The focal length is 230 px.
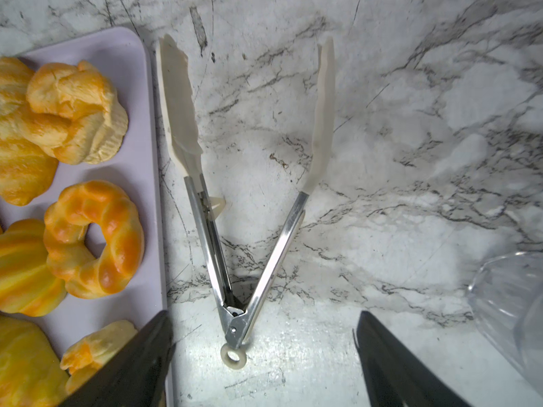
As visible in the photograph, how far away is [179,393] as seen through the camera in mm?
223

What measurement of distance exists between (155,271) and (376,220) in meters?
0.206

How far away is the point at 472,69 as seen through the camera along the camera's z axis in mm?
169

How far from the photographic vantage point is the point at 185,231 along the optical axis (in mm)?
218

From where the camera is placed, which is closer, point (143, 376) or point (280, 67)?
point (143, 376)

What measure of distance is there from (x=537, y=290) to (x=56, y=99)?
352 mm

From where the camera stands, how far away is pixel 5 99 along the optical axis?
204mm

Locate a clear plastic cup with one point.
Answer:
(542,317)

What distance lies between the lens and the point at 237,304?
19.7 cm

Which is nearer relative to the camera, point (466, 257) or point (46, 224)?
point (466, 257)

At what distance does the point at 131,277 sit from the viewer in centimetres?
22.7

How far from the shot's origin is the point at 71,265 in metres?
0.214

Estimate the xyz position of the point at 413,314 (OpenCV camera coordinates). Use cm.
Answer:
(11.0, 8.1, 18.2)

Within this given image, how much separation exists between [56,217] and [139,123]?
4.52 inches

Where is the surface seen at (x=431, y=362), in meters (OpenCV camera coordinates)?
(0.122, 0.114, 0.181)

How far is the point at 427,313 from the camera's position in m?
0.180

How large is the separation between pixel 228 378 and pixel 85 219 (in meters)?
0.194

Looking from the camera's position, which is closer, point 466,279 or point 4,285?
point 466,279
